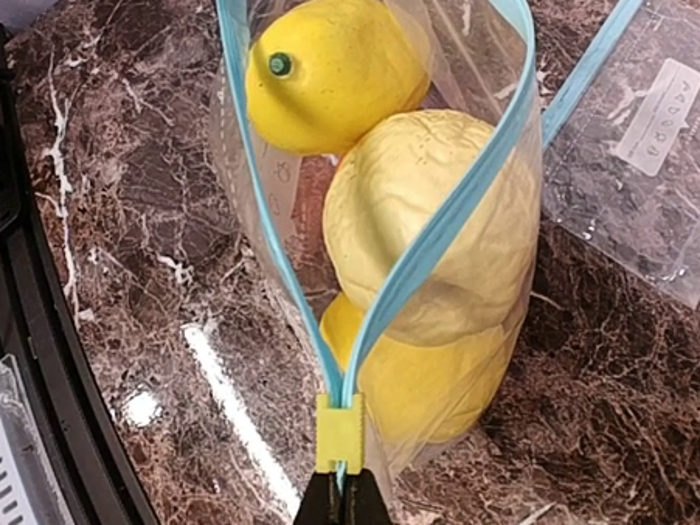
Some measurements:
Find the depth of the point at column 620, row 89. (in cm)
About 28.2 centimeters.

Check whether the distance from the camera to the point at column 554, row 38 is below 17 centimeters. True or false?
False.

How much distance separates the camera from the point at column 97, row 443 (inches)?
About 11.3 inches.

